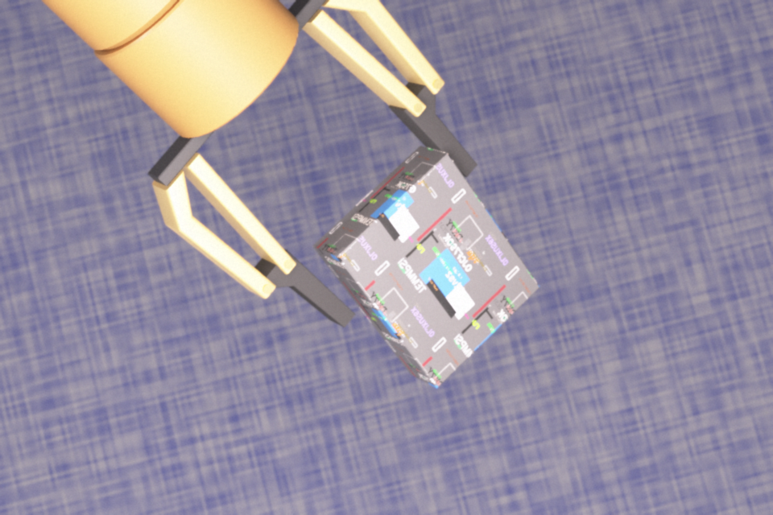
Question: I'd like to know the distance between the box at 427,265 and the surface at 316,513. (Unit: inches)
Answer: Roughly 13.7 in

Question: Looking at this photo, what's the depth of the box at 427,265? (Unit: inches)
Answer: Roughly 30.1 in

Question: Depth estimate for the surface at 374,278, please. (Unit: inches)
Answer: Roughly 29.6 in

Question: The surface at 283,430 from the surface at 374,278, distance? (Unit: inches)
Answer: Roughly 13.5 in

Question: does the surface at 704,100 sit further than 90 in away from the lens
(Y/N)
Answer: N

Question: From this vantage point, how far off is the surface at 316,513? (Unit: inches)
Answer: Roughly 41.9 in

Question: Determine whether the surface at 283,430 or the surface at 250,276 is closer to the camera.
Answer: The surface at 250,276

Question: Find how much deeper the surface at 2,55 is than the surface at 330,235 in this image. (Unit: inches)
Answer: Roughly 13.5 in

